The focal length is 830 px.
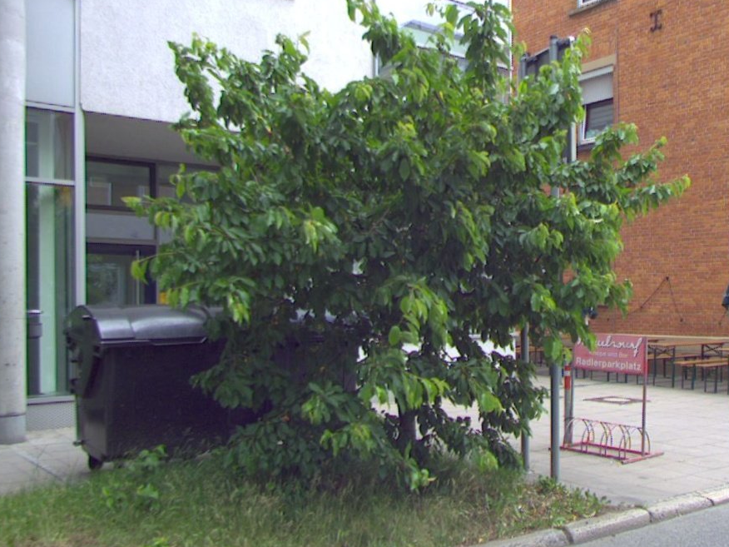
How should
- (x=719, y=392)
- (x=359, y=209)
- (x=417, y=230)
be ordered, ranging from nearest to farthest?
(x=417, y=230) → (x=359, y=209) → (x=719, y=392)

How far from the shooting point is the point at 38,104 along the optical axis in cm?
968

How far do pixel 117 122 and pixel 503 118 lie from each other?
7.07m

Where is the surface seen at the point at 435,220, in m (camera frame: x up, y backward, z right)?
(0.33, -5.25, 0.46)

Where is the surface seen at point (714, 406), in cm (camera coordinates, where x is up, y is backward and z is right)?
(-187, -1168, 510)

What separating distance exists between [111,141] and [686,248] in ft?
38.4

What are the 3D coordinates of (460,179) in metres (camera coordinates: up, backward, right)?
(0.57, -5.25, 0.62)

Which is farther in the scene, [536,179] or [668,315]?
[668,315]

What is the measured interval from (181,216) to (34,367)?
619cm

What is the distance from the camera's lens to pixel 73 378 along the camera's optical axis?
7.20 metres

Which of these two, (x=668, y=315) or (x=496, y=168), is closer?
(x=496, y=168)

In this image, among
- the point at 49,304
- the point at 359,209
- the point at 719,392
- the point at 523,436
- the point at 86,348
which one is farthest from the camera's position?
the point at 719,392

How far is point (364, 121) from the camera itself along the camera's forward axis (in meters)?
5.17

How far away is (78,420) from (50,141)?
14.2 ft

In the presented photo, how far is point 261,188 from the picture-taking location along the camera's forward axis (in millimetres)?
5435

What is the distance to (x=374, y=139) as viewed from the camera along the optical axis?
5518 millimetres

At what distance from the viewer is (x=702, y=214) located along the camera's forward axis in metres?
16.9

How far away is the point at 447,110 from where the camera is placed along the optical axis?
5451 mm

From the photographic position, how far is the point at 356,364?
17.6 ft

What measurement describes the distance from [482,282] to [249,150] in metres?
1.83

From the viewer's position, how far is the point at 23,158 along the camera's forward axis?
9.12 m

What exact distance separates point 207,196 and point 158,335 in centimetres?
204

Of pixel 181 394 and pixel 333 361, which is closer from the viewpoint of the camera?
pixel 333 361
